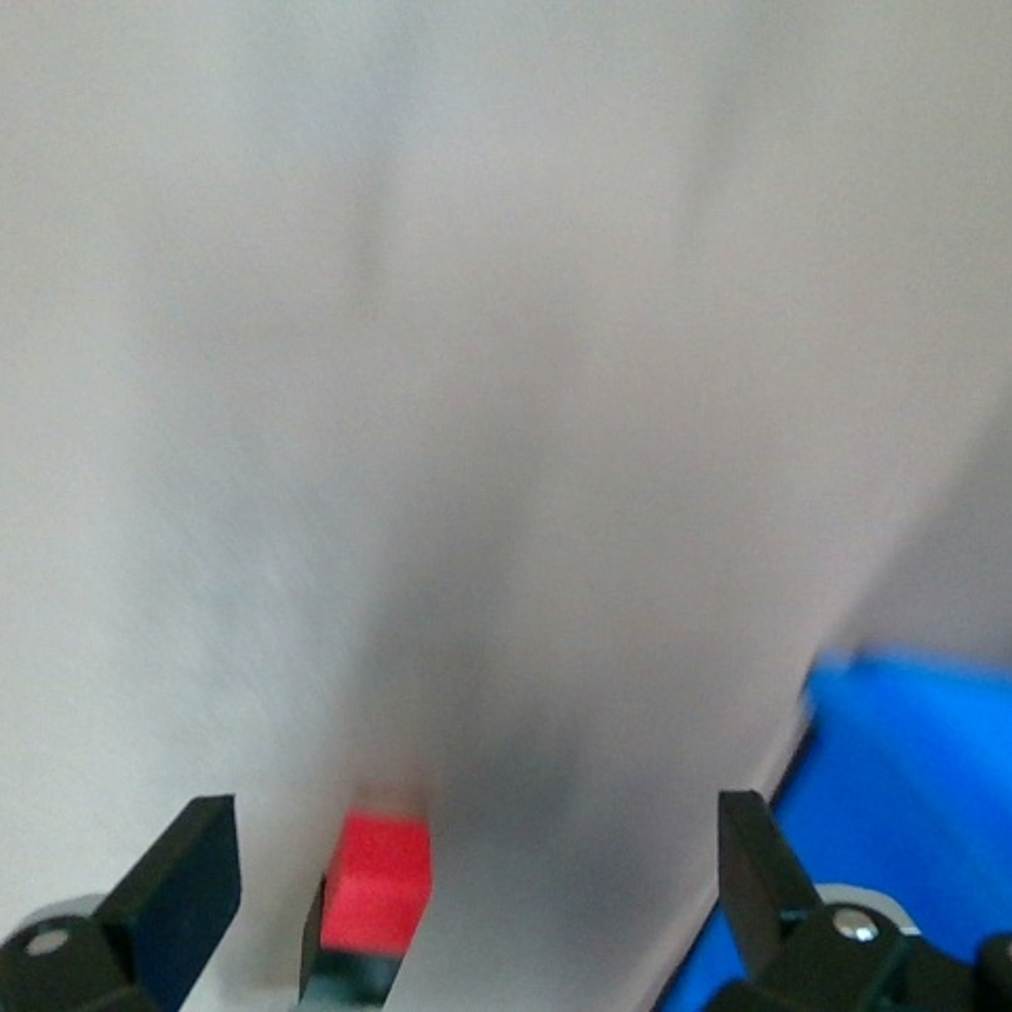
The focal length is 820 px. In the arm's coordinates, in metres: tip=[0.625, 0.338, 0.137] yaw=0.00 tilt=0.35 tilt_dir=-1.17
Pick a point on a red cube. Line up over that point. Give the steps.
Red cube: at (376, 878)
Going straight down, the gripper lands at: (439, 508)
Error right in the picture ≈ -0.036 m
Error up in the picture ≈ -0.148 m
Picture right, in the arm's axes = (cos(yaw), sin(yaw)) = (cos(0.00), sin(0.00)) = (1.000, 0.000)
Picture up, in the arm's axes = (-sin(yaw), cos(yaw)) = (0.000, 1.000)
Move = error right × picture right + error up × picture up = -0.036 × (1.000, 0.000) + (-0.148) × (0.000, 1.000) = (-0.036, -0.148) m
New position = tip + move = (0.625, 0.338) + (-0.036, -0.148) = (0.589, 0.190) m
Distance to move = √((-0.036)² + (-0.148)²) = 0.152 m
Lined up to begin with (within 0.02 m)? 0.152 ≥ 0.02, so no
